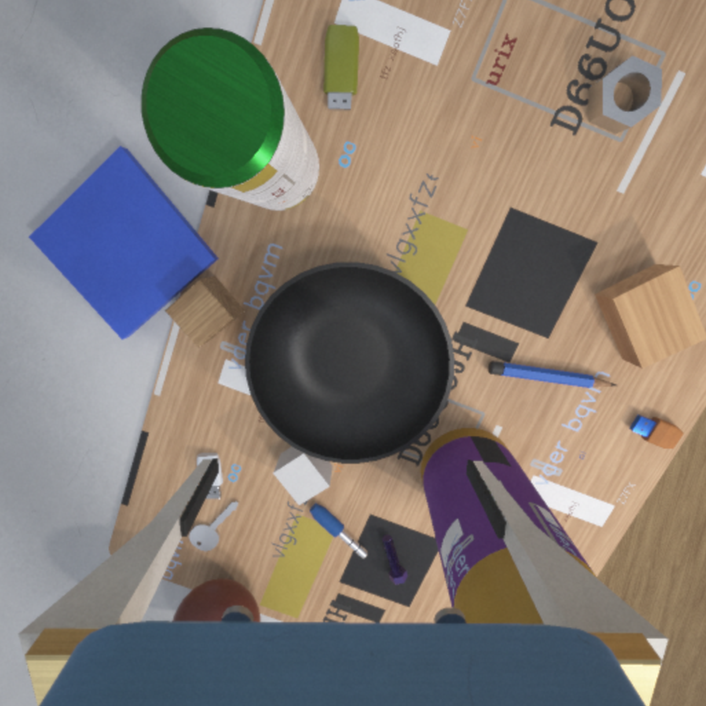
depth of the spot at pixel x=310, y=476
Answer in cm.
Close to 30.7 cm.

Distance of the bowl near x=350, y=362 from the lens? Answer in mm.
I'd say 313 mm.

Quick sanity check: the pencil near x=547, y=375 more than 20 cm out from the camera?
Yes.

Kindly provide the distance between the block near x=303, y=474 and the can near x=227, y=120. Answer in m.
I get 0.225 m.

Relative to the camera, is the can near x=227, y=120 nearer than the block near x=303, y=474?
Yes.

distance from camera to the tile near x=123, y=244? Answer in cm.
Approximately 29.1 cm.

